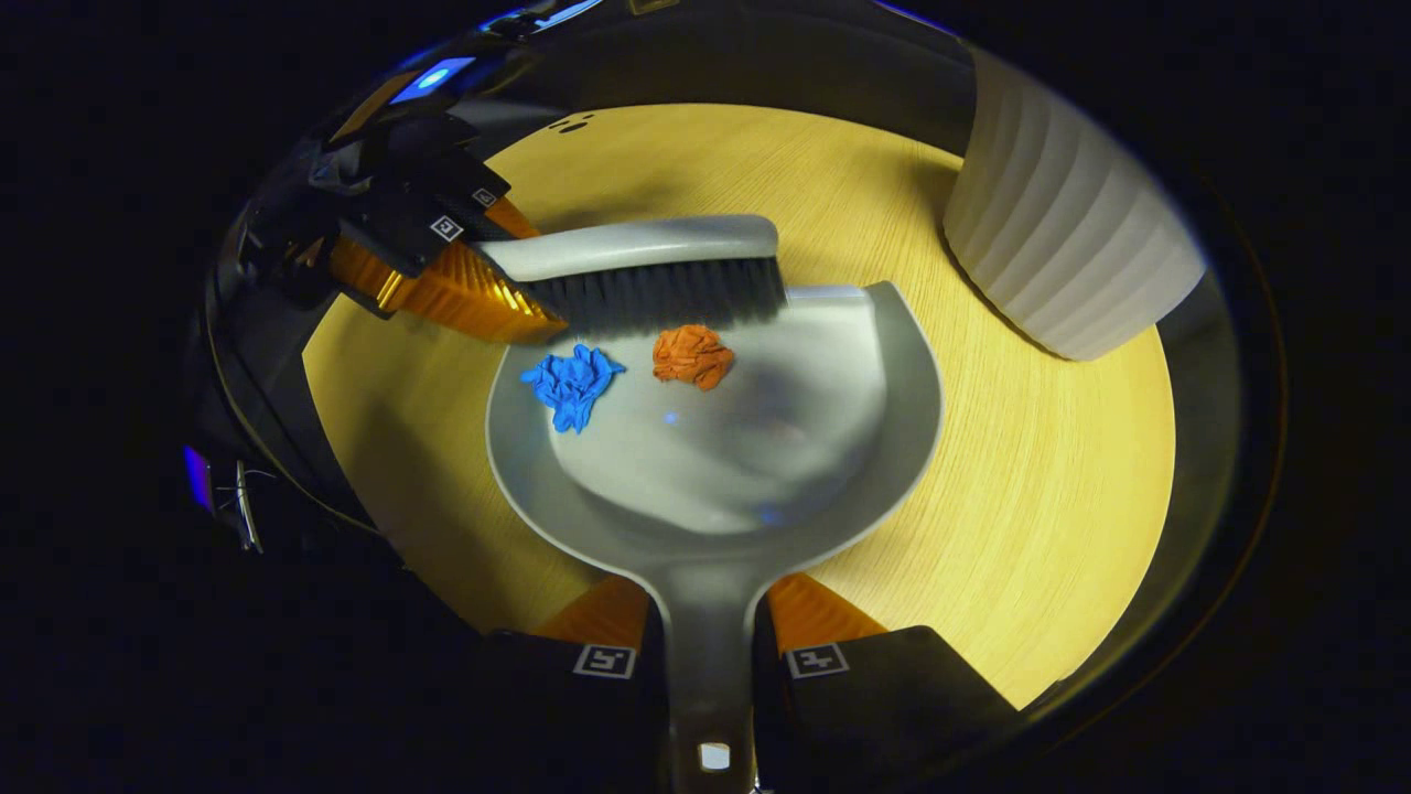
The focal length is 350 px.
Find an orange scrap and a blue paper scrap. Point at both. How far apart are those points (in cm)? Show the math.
Orange scrap: at (691, 354), depth: about 16.3 cm
Blue paper scrap: at (571, 379), depth: about 16.6 cm
Offset across the image: about 6.1 cm
Depth offset = 16.6 - 16.3 = 0.3 cm
Straight-line distance = sqrt(offset across the image^2 + depth offset^2) = sqrt(6.1^2 + 0.3^2) = 6.1 cm
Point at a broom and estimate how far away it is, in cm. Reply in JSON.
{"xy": [649, 270], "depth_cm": 14.2}
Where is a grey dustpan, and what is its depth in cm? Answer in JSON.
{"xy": [761, 442], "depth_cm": 15.2}
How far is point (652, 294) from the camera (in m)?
0.154
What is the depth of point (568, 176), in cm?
27.8
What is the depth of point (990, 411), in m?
0.151
